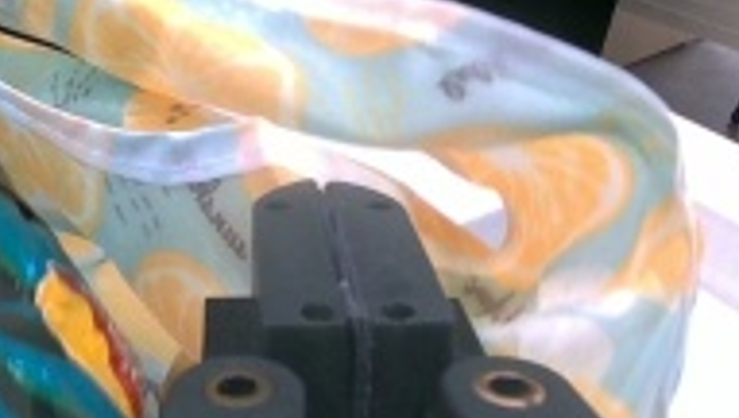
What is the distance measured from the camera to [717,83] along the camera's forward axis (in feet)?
6.722

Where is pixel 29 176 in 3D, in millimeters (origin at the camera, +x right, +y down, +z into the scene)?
(-65, -6, 153)

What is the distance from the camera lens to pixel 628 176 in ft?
0.472

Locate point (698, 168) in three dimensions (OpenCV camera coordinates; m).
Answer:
(0.176, -0.023, 0.489)

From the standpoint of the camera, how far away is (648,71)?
210.3 cm

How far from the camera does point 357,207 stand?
11.0 cm

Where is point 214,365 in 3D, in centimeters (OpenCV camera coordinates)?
(-1.3, 1.3, 7.1)

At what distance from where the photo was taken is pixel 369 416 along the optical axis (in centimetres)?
8.2

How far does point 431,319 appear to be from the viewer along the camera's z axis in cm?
8.2

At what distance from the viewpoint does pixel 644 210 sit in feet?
0.471

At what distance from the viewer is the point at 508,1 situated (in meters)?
1.529

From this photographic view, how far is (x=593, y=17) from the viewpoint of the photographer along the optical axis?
1.402 m
